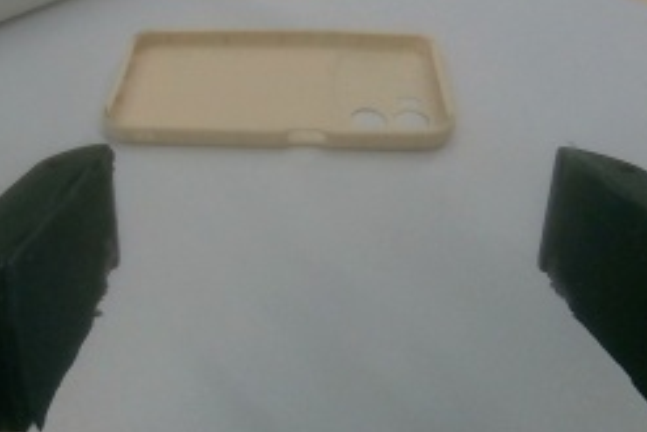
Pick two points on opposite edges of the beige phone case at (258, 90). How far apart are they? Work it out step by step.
True size ≈ 17.0 cm
Endpoints: (116, 90), (446, 90)
Size in pixels = 446 - 116 = 330 px
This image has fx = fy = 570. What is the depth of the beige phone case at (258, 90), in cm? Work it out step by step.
Distance from the camera = focal length · true size / size in pixels = 570 · 17.0 / 330 = 29.4 cm
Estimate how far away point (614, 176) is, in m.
0.084
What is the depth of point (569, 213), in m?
0.091
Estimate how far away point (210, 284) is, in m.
0.217
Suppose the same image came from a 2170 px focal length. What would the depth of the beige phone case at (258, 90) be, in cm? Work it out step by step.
Distance from the camera = focal length · true size / size in pixels = 2170 · 17.0 / 330 = 111.8 cm
